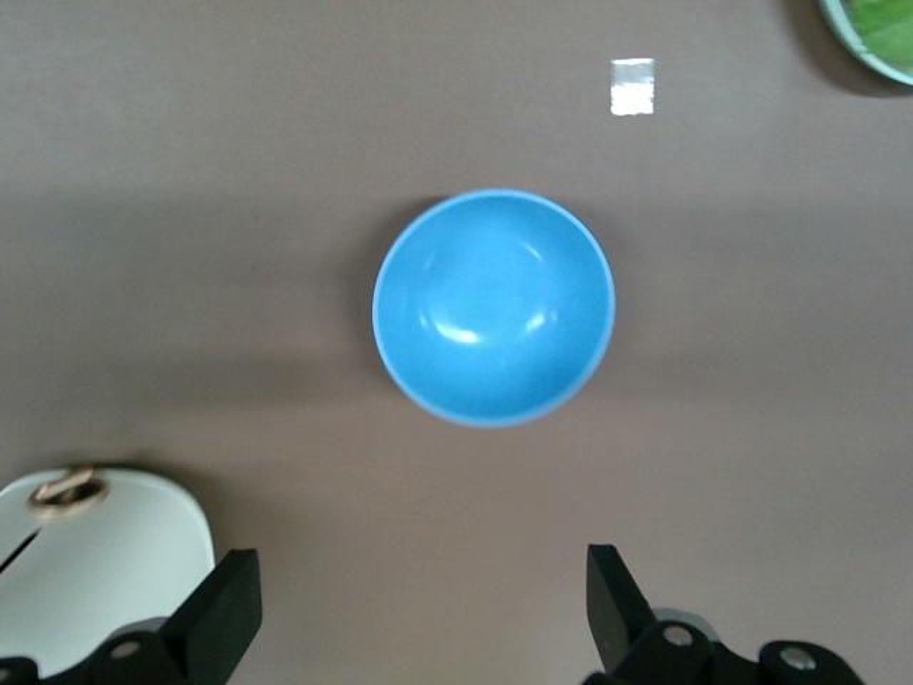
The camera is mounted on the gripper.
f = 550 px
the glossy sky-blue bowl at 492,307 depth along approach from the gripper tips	0.193 m.
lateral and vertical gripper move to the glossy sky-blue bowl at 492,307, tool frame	Right 0.030 m / up 0.072 m.
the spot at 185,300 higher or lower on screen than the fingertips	Higher.
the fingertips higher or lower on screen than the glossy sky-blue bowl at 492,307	Lower.
